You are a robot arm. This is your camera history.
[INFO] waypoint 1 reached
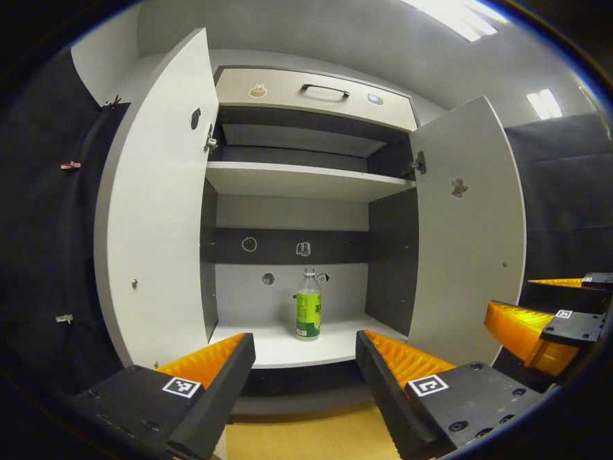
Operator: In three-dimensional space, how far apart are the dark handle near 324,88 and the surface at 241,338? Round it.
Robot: 59 cm
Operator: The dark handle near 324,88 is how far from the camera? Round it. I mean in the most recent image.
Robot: 45 cm
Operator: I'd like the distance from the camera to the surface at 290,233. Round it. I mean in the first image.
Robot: 71 cm
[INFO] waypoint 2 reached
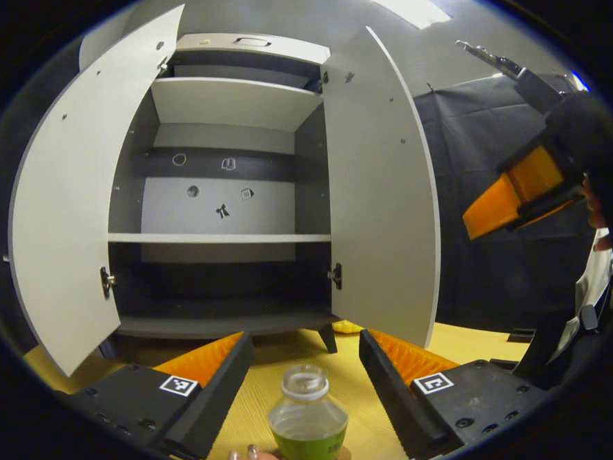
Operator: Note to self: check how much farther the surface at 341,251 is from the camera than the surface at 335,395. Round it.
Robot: 9 cm
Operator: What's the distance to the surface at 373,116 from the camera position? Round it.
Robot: 20 cm
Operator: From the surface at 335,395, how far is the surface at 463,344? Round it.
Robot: 20 cm
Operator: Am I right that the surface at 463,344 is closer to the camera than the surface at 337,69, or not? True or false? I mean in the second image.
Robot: true
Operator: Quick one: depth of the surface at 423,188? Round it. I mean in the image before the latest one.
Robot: 47 cm
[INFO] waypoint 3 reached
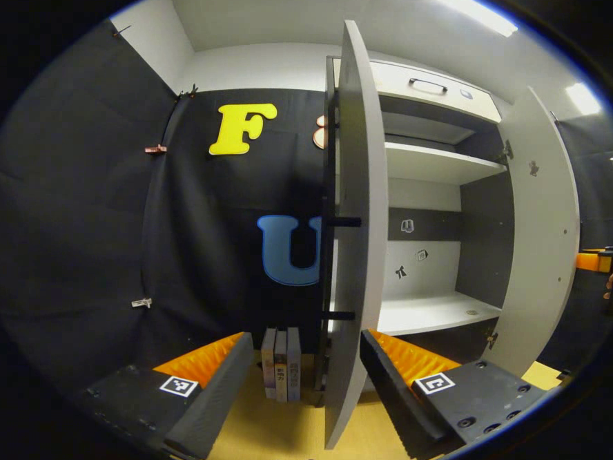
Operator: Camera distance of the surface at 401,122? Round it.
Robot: 58 cm
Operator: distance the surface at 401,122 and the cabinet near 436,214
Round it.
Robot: 38 cm
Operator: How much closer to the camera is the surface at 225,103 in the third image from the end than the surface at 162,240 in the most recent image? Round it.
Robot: 36 cm
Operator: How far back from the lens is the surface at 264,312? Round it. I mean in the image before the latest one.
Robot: 25 cm
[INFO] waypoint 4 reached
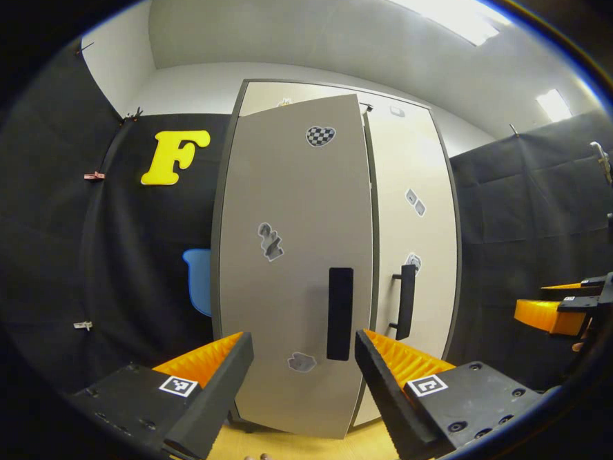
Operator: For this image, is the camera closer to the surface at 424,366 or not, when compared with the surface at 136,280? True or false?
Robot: true
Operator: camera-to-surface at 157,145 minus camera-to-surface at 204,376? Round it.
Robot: 67 cm
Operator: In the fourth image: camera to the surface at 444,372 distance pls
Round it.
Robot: 7 cm
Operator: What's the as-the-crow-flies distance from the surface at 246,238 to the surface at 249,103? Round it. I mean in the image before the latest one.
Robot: 70 cm
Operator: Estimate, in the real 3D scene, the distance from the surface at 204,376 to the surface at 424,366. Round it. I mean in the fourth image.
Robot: 11 cm
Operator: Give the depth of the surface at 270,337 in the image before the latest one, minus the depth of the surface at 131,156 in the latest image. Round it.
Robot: -13 cm
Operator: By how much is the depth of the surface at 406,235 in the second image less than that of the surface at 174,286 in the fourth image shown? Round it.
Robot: 55 cm
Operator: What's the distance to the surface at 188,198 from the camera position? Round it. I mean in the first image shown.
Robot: 30 cm
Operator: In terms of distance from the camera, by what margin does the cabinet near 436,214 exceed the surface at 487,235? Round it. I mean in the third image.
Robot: 15 cm
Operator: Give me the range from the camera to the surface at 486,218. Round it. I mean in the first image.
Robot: 30 cm
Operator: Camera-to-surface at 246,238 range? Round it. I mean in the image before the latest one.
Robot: 84 cm
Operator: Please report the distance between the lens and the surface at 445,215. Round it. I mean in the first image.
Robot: 40 cm
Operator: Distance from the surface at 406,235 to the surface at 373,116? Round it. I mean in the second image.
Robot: 15 cm
